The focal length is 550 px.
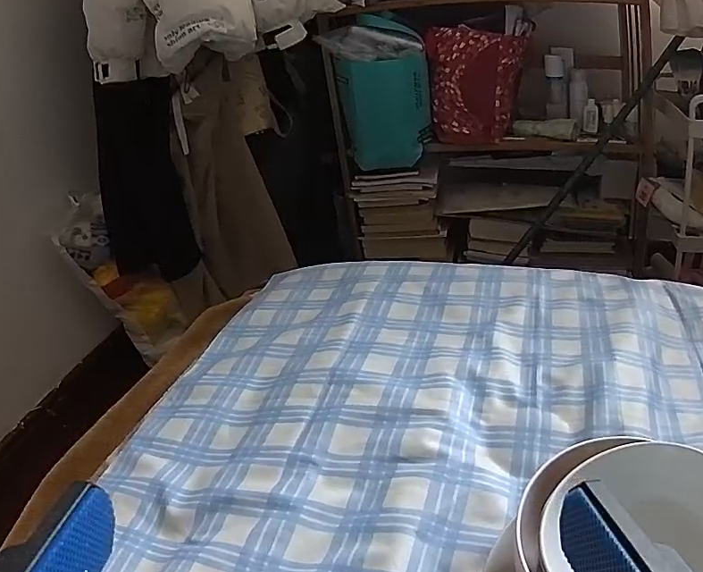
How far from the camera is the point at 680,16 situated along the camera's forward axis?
0.82m

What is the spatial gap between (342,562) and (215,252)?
3.220 ft

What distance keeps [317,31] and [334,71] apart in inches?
3.72

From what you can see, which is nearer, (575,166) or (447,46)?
(447,46)

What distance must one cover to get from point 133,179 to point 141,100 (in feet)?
0.54

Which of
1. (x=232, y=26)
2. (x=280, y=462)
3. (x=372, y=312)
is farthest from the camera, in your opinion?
(x=232, y=26)

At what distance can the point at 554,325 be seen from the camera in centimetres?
52.9

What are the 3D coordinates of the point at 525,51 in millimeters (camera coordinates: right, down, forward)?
(373, -508, 1071)

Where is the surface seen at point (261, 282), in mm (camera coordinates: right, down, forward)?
(-208, -8, 1266)

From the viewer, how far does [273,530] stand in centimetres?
35.5

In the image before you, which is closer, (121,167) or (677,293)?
(677,293)

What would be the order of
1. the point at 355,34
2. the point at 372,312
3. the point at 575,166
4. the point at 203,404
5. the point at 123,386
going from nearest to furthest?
1. the point at 203,404
2. the point at 372,312
3. the point at 355,34
4. the point at 575,166
5. the point at 123,386

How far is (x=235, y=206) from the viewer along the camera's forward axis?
3.919ft

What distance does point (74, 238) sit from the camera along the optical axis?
1.08 metres

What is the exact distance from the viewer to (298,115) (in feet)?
4.20

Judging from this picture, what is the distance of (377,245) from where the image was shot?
4.221ft

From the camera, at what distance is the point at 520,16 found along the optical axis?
1.02 meters

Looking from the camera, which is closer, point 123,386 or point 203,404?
point 203,404

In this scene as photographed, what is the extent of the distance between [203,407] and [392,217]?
0.82 meters

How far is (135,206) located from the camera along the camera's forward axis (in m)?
1.09

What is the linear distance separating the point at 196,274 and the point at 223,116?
354mm

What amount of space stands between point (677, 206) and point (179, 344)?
0.93 meters

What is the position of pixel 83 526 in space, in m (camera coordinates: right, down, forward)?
(-0.050, 0.044, 0.087)
